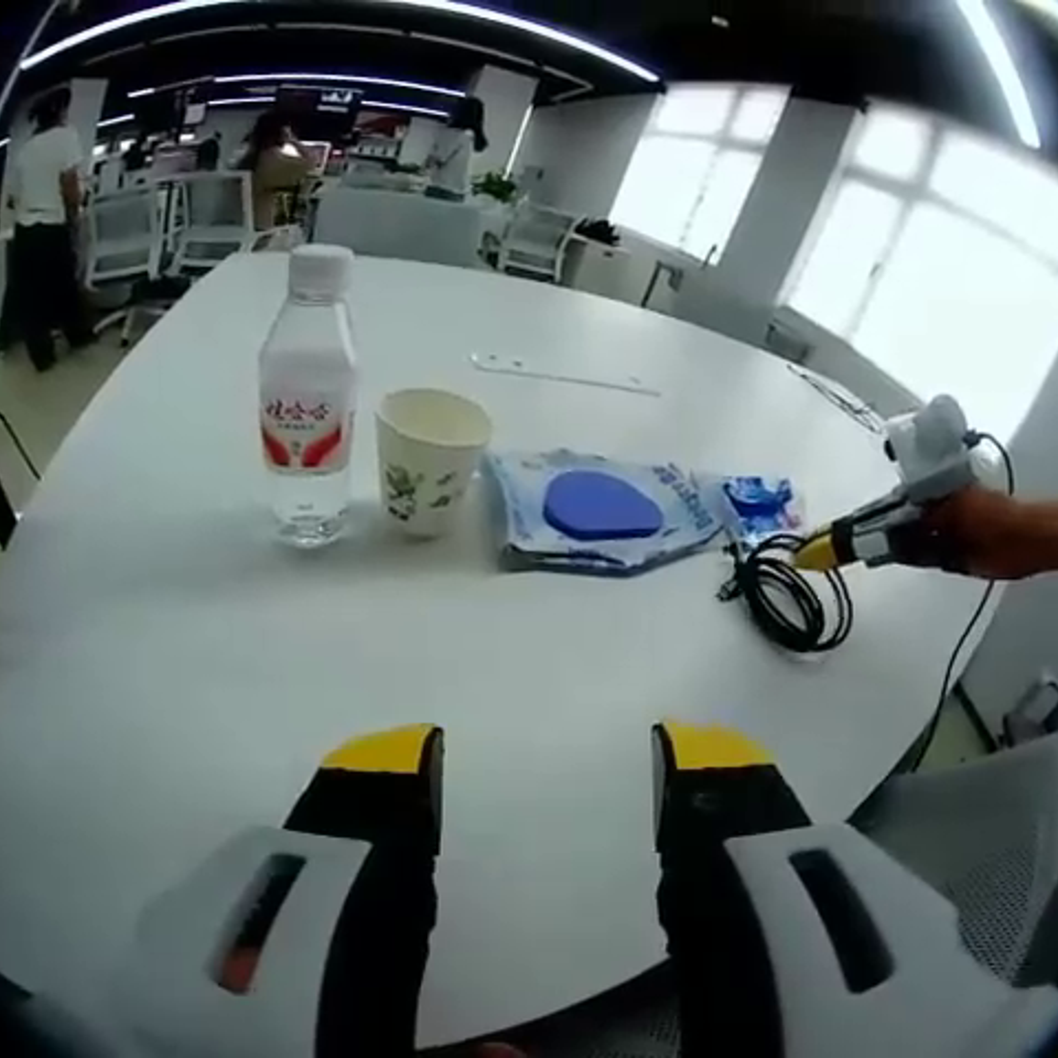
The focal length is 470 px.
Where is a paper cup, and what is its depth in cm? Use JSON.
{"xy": [415, 494], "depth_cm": 27.5}
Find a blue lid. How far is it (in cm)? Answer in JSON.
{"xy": [591, 505], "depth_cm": 37.2}
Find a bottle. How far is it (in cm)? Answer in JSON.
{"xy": [307, 373], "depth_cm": 19.1}
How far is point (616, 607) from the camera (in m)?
0.312
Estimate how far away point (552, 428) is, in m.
0.477
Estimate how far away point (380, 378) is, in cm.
45.0
